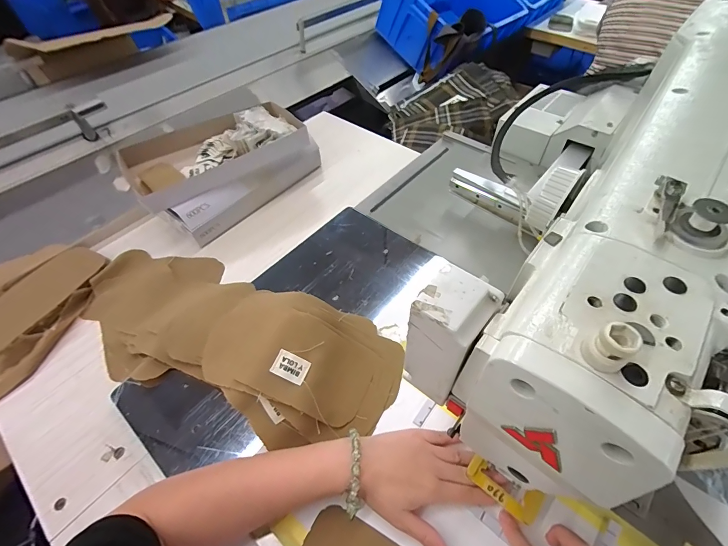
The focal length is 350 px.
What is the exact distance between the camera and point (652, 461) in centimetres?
16.4

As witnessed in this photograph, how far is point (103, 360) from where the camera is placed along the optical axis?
48.6 centimetres

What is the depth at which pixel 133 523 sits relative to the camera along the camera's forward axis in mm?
286

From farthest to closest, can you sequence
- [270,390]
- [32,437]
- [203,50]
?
[203,50] > [32,437] > [270,390]

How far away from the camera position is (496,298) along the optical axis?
0.23 m

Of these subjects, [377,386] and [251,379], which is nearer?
[251,379]

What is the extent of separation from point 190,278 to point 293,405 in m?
0.32

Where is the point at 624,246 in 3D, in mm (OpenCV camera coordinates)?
(172, -18, 232)

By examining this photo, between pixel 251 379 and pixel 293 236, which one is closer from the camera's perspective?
pixel 251 379

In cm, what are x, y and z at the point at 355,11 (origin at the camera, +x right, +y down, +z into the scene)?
(-3.2, -99.6, 133.5)

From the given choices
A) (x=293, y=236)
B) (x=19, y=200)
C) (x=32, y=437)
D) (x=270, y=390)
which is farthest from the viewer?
(x=19, y=200)

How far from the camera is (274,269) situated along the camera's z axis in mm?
563

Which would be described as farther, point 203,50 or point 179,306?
point 203,50

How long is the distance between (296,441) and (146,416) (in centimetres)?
19.3

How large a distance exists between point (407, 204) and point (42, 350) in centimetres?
61.1

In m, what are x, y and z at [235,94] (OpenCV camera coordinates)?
(-0.401, -0.557, 1.092)

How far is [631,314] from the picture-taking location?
0.20 meters

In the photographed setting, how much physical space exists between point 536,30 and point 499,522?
182.3cm

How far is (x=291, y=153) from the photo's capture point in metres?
0.67

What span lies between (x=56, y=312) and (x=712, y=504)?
84.0 centimetres

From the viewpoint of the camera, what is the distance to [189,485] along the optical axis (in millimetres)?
330

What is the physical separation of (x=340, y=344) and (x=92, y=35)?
124.5 centimetres

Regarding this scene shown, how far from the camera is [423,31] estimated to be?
3.999 ft
